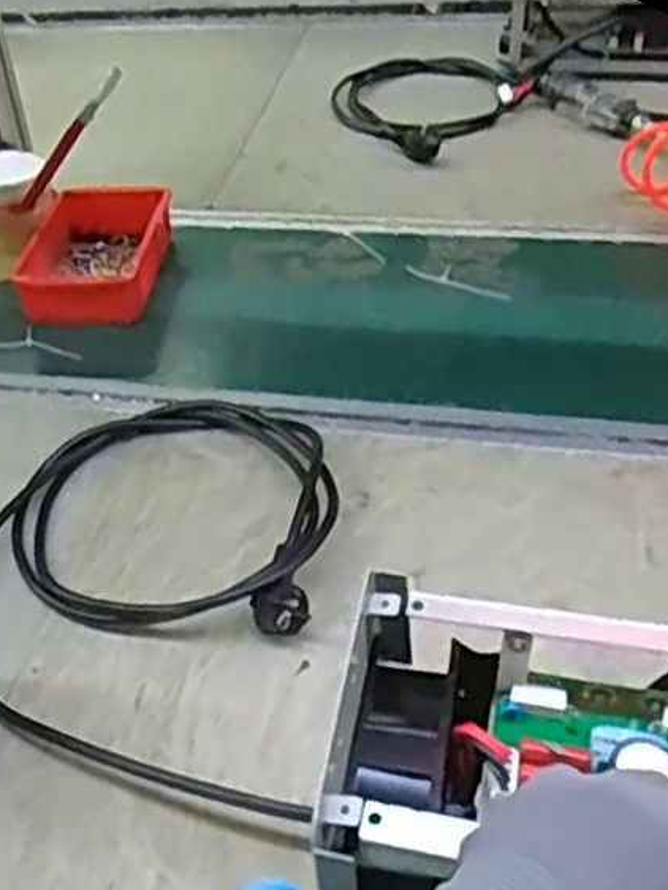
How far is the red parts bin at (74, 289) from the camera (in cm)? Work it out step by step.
Endpoints: (17, 260), (166, 260)
Physical size ≈ 16.0 cm
Apparent size = 166 − 17 = 149 px
Focal length ≈ 1000 px
Distance = focal length × physical size ÷ apparent size = 1000 × 16.0 ÷ 149 = 107.4 cm
